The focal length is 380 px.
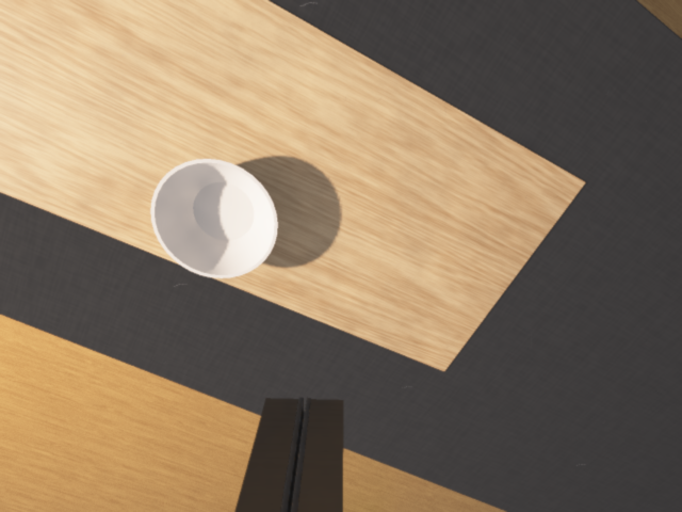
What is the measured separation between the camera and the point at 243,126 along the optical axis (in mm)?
342

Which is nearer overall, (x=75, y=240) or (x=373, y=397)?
(x=75, y=240)

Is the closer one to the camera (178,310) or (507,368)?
(178,310)

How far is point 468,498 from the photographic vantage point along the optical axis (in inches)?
63.43

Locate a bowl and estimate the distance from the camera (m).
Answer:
(213, 218), 0.371 m

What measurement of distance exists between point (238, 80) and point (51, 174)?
0.198 m

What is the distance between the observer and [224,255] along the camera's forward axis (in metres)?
0.376

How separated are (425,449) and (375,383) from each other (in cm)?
13.6

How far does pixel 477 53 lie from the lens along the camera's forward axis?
0.325 meters

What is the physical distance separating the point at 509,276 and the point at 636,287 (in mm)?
147

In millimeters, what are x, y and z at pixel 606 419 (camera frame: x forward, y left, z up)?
(500, -351, -216)

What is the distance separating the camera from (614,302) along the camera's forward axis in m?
0.428

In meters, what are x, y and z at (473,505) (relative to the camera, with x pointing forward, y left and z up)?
(1.629, -0.570, -1.070)

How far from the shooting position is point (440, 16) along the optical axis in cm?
31.4

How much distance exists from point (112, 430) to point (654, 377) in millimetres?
1628

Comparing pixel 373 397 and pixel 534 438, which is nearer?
pixel 373 397

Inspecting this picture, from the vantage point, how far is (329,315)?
1.387 ft

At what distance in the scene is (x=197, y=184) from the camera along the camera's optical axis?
35.3cm
